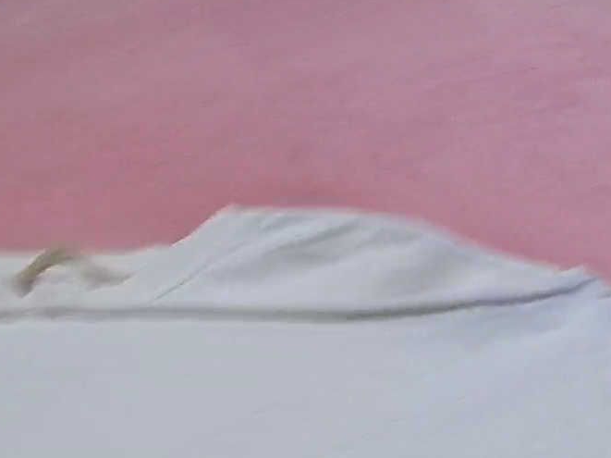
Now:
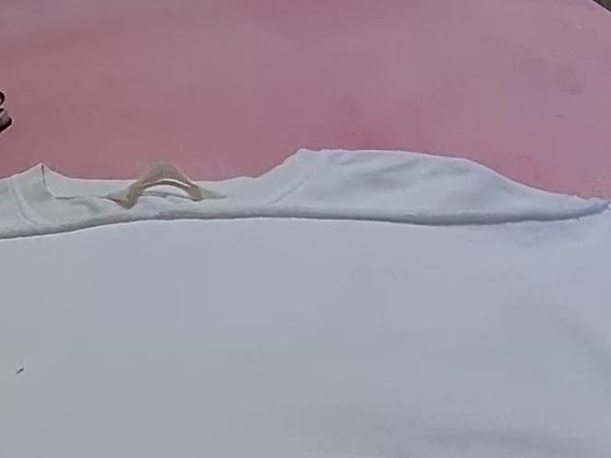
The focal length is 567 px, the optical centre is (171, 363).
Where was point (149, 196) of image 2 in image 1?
[42, 282]
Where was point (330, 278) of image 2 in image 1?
[217, 404]
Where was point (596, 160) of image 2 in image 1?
[587, 203]
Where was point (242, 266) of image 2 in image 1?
[122, 384]
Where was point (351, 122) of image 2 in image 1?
[290, 165]
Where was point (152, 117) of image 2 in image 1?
[78, 162]
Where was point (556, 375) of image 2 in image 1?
out of view
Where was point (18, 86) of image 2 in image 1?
out of view
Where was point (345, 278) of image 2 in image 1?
[234, 403]
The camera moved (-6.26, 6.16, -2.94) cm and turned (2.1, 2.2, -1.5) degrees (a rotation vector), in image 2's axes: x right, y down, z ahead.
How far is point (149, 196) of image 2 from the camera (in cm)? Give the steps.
Same point in image 1: (42, 282)
Lens distortion: small
Without the rotation = (42, 282) rotated by (-2.1, -2.2, 1.5) degrees = (21, 299)
Shift in x = 21 - 149 = -128 px
Pixels from centre = 21 - 171 = -150 px
Depth = (focal length * move right - pixels from centre * move ahead) / shift = (567 * (-6.26) - (-150) * (-2.94)) / (-128) = (-3549.42 - 441) / (-128) = -3990.42 / (-128) = 31.2 cm
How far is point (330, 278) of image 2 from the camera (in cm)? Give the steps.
Same point in image 1: (217, 404)
Lens distortion: small
Without the rotation = (217, 404) rotated by (-2.1, -2.2, 1.5) degrees = (194, 426)
Shift in y = 426 - 278 = 148 px
Pixels from centre = 426 - 363 = 63 px
Depth = (focal length * move down - pixels from centre * move ahead) / shift = (567 * 6.16 - 63 * (-2.94)) / 148 = (3492.72 - (-185.22)) / 148 = 3677.94 / 148 = 24.9 cm
